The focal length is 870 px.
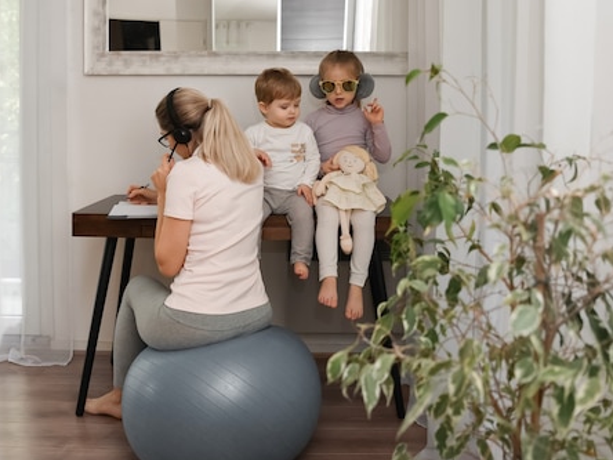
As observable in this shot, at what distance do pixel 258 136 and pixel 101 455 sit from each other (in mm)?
1148

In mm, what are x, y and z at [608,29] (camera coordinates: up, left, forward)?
(344, -518, 1506)

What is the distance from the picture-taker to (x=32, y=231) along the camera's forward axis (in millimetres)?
3306

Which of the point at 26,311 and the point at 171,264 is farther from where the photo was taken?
the point at 26,311

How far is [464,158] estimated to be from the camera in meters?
2.20

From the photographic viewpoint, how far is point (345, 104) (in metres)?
3.07

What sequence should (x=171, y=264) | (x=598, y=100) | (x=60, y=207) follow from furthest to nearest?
(x=60, y=207) → (x=171, y=264) → (x=598, y=100)

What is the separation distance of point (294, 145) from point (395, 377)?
0.84 meters

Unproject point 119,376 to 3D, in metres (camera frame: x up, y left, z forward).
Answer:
(-0.45, 0.58, 2.68)

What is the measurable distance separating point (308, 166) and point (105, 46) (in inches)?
40.1

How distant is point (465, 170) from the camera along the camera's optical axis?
7.38 feet

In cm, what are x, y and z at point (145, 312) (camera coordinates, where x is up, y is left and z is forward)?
(-23, 45, 241)

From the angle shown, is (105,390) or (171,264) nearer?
(171,264)

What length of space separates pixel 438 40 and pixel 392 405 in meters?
1.23

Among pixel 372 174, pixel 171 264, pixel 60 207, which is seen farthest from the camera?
pixel 60 207

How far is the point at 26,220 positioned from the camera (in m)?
3.30

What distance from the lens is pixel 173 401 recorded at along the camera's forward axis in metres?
2.17

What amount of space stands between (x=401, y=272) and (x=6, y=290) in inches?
60.8

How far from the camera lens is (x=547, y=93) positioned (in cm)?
165

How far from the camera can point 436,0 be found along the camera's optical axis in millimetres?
2923

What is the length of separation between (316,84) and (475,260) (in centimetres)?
117

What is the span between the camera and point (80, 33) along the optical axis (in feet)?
11.1

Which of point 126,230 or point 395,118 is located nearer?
point 126,230
